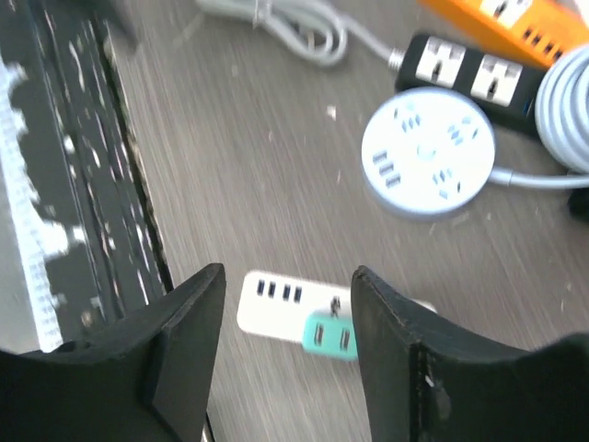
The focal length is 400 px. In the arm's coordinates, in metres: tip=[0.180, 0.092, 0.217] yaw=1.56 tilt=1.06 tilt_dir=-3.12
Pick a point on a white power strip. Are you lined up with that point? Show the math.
White power strip: pixel (282, 298)
Spot straight below the gripper: (301, 287)
Gap right in the image ≈ -0.015 m
Gap up in the image ≈ -0.009 m
Image right, in the arm's axes = (cos(yaw), sin(yaw)) = (cos(1.56), sin(1.56)) = (0.011, 1.000)
Image up, in the arm's axes = (-sin(yaw), cos(yaw)) = (-1.000, 0.011)
Move = gap right × image right + gap up × image up = -0.015 × (0.011, 1.000) + (-0.009) × (-1.000, 0.011) = (0.009, -0.015) m
New position = tip + move = (0.180, 0.092) + (0.009, -0.015) = (0.189, 0.077) m
Distance to move = √(0.009² + (-0.015)²) = 0.017 m
Lined up (within 0.02 m)? 0.017 < 0.02, so yes
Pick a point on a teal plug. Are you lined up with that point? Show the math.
Teal plug: pixel (329, 333)
Spot straight below the gripper: (301, 287)
Gap right in the image ≈ 0.020 m
Gap up in the image ≈ -0.033 m
Image right, in the arm's axes = (cos(yaw), sin(yaw)) = (cos(1.56), sin(1.56)) = (0.011, 1.000)
Image up, in the arm's axes = (-sin(yaw), cos(yaw)) = (-1.000, 0.011)
Move = gap right × image right + gap up × image up = 0.020 × (0.011, 1.000) + (-0.033) × (-1.000, 0.011) = (0.033, 0.020) m
New position = tip + move = (0.180, 0.092) + (0.033, 0.020) = (0.213, 0.112) m
Distance to move = √(0.033² + 0.020²) = 0.039 m
Lined up (within 0.02 m)? 0.039 ≥ 0.02, so no
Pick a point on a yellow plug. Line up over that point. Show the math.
Yellow plug: pixel (529, 31)
Spot straight below the gripper: (301, 287)
Gap right in the image ≈ 0.200 m
Gap up in the image ≈ 0.217 m
Image right, in the arm's axes = (cos(yaw), sin(yaw)) = (cos(1.56), sin(1.56)) = (0.011, 1.000)
Image up, in the arm's axes = (-sin(yaw), cos(yaw)) = (-1.000, 0.011)
Move = gap right × image right + gap up × image up = 0.200 × (0.011, 1.000) + 0.217 × (-1.000, 0.011) = (-0.215, 0.202) m
New position = tip + move = (0.180, 0.092) + (-0.215, 0.202) = (-0.035, 0.294) m
Distance to move = √((-0.215)² + 0.202²) = 0.295 m
Lined up to begin with (within 0.02 m)? 0.295 ≥ 0.02, so no
